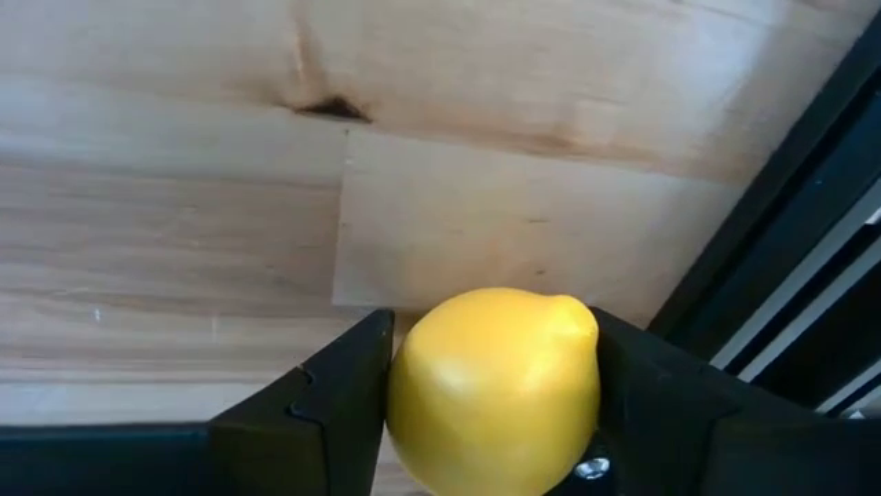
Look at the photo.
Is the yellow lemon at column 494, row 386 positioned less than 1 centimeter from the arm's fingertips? Nope.
